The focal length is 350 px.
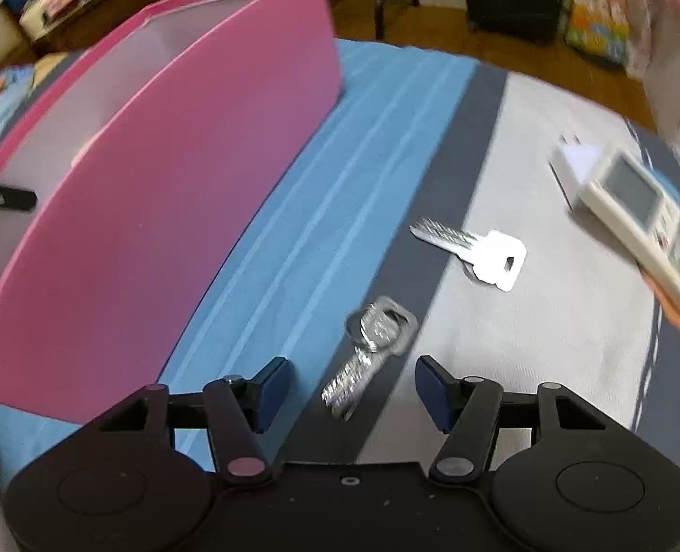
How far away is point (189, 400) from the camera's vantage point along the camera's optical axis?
0.280 ft

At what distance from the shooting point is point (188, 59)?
0.115 metres

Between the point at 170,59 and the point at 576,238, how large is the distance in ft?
1.224

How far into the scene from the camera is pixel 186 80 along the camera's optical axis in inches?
4.71

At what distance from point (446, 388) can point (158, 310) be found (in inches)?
5.27

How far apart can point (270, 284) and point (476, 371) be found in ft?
0.367

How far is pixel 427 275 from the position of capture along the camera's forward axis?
174 mm

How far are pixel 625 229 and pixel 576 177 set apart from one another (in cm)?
5.1

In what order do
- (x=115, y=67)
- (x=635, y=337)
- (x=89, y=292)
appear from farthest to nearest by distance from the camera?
(x=115, y=67) > (x=635, y=337) > (x=89, y=292)

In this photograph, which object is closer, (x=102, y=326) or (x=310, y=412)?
(x=102, y=326)

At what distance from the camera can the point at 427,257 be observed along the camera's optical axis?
0.179 m

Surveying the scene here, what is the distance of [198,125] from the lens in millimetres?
137

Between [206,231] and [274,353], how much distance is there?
0.071 meters

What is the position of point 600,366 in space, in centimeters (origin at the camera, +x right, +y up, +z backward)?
(12.6, -4.2, -13.4)

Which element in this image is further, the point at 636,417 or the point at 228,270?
the point at 228,270

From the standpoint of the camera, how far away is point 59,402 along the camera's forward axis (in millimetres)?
108

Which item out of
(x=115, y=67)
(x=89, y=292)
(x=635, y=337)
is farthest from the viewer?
(x=115, y=67)

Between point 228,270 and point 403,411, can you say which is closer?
point 403,411

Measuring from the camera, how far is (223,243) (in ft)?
0.618

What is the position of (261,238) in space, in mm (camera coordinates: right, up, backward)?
(-44, 21, -199)

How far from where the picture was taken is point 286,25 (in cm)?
15.6

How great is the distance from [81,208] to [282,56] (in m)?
0.131

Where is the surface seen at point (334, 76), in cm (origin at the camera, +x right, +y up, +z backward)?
(-0.4, 14.3, -22.5)
